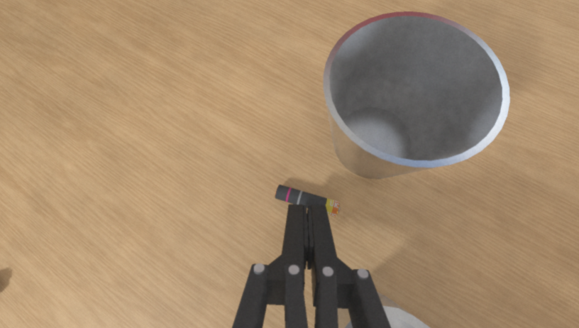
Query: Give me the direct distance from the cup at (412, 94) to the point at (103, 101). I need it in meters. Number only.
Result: 0.247
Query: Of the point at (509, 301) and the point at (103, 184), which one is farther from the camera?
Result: point at (103, 184)
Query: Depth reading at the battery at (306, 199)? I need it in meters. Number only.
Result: 0.170
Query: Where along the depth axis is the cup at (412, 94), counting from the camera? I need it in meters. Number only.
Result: 0.168
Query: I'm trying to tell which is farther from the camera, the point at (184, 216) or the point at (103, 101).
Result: point at (103, 101)
